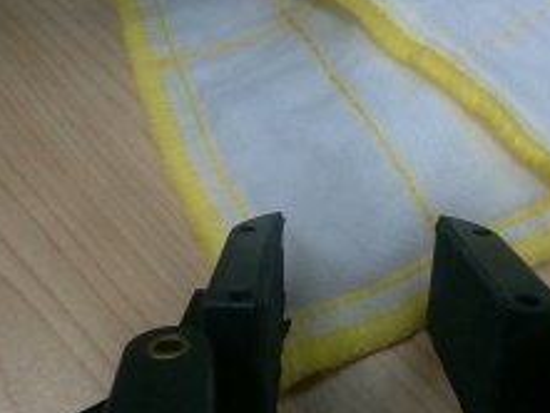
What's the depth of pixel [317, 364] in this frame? approximately 0.104 metres
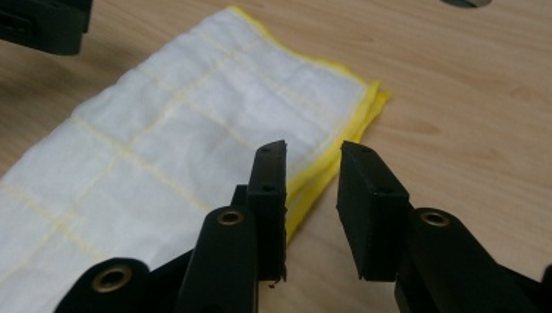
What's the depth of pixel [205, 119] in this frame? approximately 0.174 metres
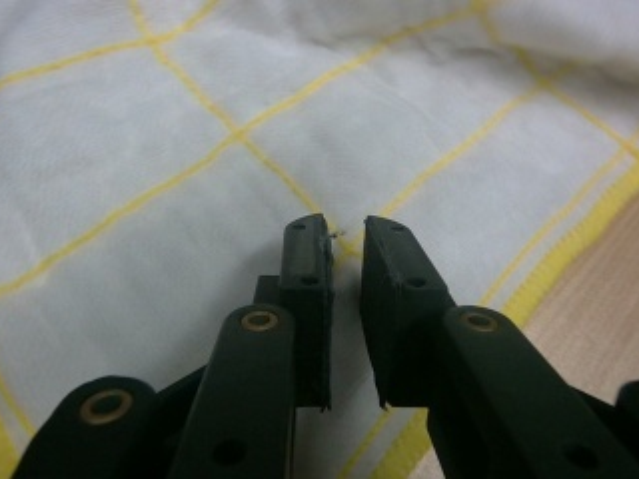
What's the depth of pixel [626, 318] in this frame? approximately 0.145 metres
